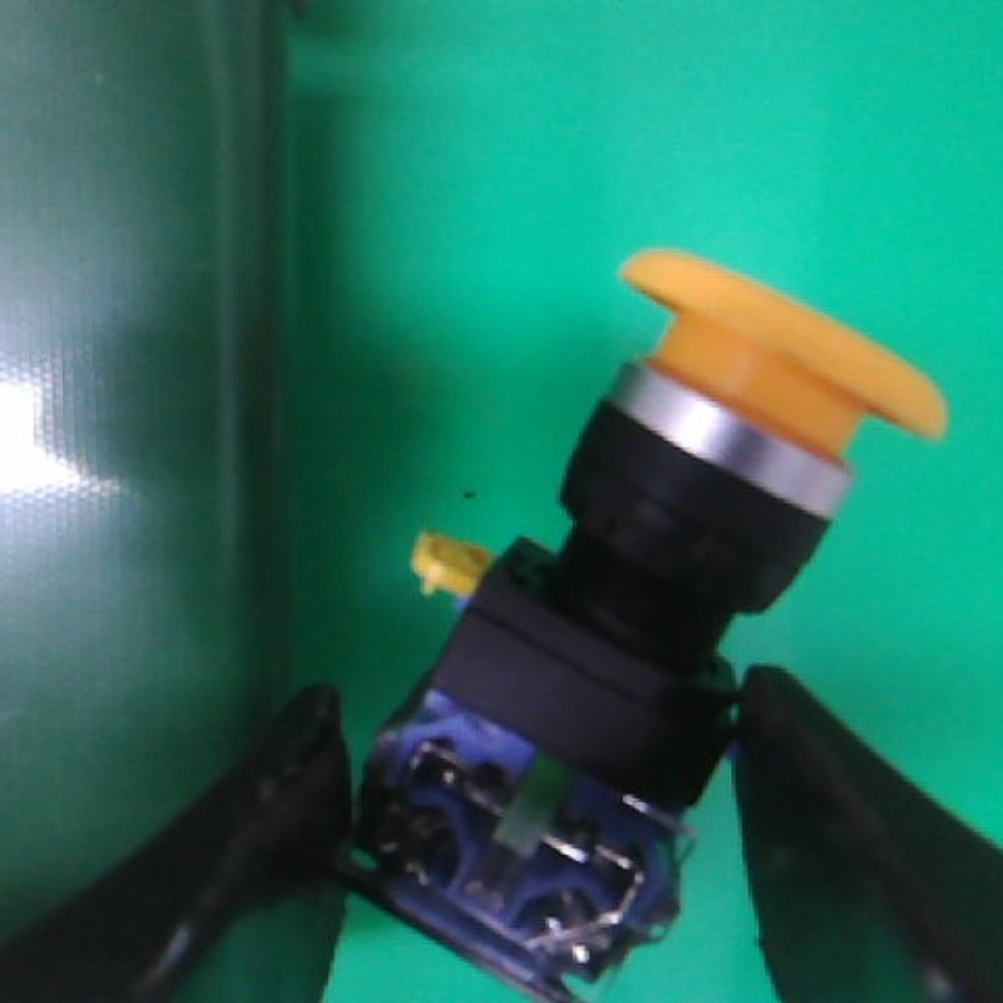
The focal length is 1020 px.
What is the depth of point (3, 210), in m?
0.120
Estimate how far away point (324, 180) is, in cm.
18.1
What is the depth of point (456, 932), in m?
0.105
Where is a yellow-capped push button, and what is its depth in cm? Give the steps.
Location: (786, 366)
Opposite edges: (749, 421), (806, 307)
Size in pixels = sqrt((806 - 749)^2 + (421 - 307)^2) = 127 px
Real size ≈ 1.3 cm
Depth = focal length * real size / size in pixels = 1020 * 1.3 / 127 = 10.4 cm
